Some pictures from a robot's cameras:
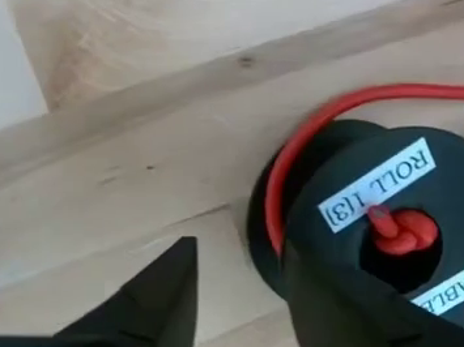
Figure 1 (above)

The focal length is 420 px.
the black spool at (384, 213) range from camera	11.8 centimeters
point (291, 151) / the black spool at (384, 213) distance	3.5 centimeters
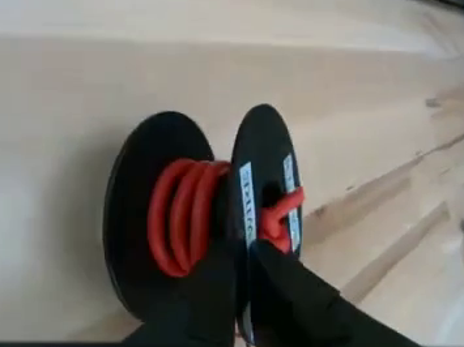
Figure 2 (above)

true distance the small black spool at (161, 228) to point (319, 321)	6.3 centimeters
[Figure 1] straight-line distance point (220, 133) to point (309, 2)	4.9 centimeters
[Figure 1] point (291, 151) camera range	13.8 centimeters
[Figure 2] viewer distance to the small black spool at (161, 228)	11.7 centimeters
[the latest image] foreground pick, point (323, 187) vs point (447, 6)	Point (323, 187)
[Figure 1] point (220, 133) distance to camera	13.3 centimeters
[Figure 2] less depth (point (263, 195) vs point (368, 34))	Point (263, 195)
